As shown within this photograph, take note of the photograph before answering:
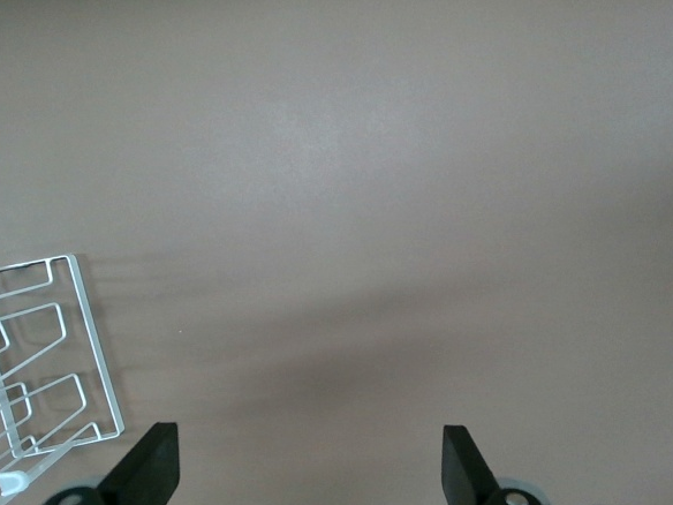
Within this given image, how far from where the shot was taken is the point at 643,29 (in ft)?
1.61

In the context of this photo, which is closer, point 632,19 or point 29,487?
point 632,19

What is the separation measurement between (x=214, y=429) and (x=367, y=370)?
20.1 cm

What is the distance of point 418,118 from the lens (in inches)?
19.77

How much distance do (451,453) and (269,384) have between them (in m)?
0.43

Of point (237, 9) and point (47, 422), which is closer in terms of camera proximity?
point (237, 9)

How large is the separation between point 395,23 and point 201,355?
0.44 meters

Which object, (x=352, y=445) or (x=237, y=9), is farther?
(x=352, y=445)

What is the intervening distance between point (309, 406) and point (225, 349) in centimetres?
12.3

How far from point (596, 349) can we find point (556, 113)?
283 mm

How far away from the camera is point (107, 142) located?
50.7cm

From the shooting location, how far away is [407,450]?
54.4cm

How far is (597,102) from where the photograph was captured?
499 millimetres

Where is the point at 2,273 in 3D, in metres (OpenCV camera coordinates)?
(-0.392, 0.025, 0.524)

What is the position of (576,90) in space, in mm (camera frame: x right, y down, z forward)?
(269, -181, 498)

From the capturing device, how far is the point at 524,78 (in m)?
0.50

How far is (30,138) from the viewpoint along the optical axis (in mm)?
508

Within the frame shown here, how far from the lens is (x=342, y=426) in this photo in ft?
1.78

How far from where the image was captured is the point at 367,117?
0.50 metres

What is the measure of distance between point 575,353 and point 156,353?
50.5 cm

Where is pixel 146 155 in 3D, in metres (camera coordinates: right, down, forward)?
(-0.215, -0.110, 0.509)
